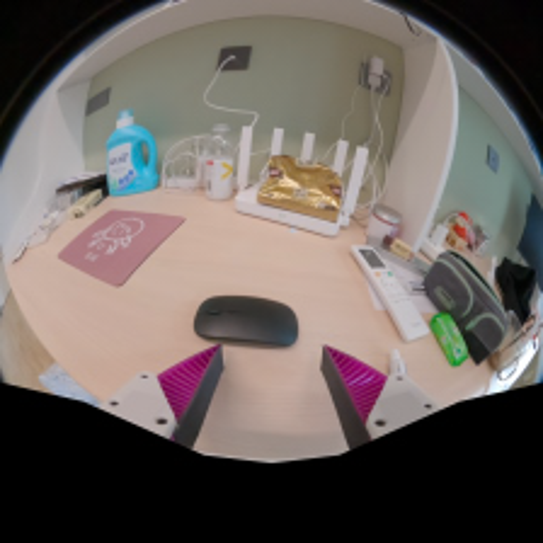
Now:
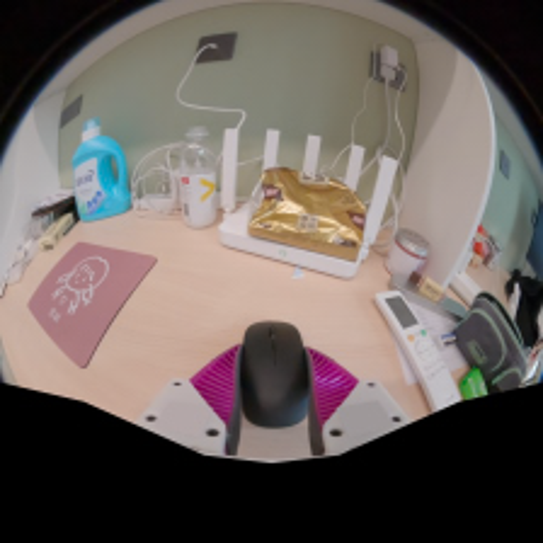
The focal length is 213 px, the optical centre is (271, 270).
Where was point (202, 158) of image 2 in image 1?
[222, 148]
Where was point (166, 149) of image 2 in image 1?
[194, 139]
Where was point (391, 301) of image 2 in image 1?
[364, 252]
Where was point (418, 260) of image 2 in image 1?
[391, 226]
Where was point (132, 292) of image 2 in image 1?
[166, 238]
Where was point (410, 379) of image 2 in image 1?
[379, 306]
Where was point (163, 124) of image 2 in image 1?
[189, 119]
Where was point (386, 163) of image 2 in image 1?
[360, 151]
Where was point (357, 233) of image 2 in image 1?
[336, 201]
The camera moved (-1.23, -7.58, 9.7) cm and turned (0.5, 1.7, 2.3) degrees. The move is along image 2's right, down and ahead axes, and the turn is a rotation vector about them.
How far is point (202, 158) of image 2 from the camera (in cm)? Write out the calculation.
Match in image 1: (222, 148)
Lens distortion: too large to triangulate
Estimated depth ≈ 29.9 cm
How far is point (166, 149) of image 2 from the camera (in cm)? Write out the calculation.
Match in image 1: (194, 139)
Lens distortion: too large to triangulate
Estimated depth ≈ 39.8 cm
